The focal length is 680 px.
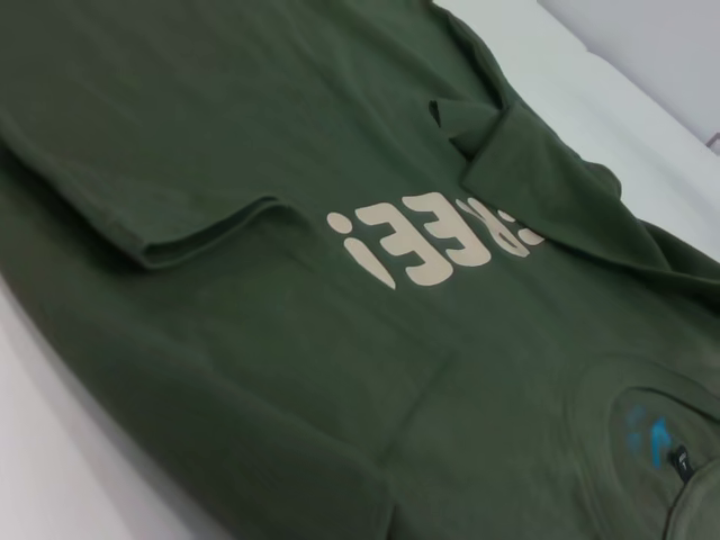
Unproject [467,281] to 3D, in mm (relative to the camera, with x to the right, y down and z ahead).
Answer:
(58, 4, 345)

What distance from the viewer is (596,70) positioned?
81.1 centimetres

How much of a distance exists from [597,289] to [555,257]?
0.031 m

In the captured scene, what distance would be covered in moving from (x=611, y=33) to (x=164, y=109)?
2.372 feet

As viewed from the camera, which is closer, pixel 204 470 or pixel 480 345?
pixel 204 470

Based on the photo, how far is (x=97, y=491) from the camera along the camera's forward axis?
0.616ft

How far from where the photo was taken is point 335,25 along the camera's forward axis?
0.499 m

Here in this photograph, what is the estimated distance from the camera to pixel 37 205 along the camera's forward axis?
0.775ft

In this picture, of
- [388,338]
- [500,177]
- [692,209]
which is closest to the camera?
[388,338]

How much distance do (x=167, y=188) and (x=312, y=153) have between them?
0.098 meters

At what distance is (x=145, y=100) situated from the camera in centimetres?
32.0

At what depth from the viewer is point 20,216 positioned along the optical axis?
23.1 cm

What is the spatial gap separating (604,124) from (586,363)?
1.304 ft

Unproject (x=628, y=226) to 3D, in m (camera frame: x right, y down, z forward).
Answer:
(0.174, -0.030, 0.437)

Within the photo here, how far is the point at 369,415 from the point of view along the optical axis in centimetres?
24.8

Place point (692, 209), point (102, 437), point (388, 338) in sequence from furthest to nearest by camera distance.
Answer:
point (692, 209) → point (388, 338) → point (102, 437)

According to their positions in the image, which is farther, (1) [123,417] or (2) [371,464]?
(2) [371,464]

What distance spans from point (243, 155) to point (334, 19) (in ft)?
0.730

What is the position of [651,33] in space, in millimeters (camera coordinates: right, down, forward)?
(363, -293, 840)

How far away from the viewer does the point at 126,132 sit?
11.70 inches

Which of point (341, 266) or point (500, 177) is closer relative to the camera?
point (341, 266)

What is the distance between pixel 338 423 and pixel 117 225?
99 mm

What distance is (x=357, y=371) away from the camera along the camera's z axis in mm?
261
